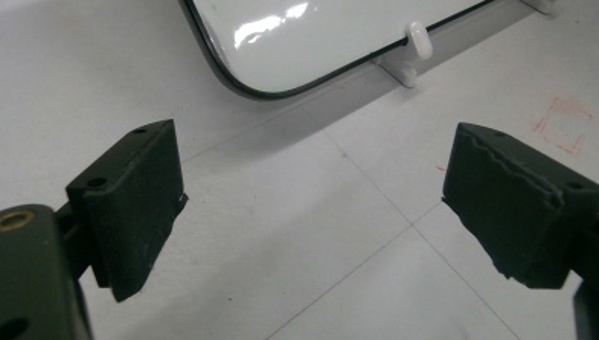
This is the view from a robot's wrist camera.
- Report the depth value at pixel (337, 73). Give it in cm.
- 17.5 centimeters
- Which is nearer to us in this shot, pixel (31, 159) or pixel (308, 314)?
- pixel (308, 314)
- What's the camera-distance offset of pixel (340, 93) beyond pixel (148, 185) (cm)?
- 13.1 centimeters
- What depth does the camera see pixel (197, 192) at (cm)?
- 16.2 centimeters
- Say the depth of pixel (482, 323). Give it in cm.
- 14.3 centimeters
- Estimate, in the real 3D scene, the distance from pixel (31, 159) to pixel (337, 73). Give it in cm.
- 16.2 centimeters
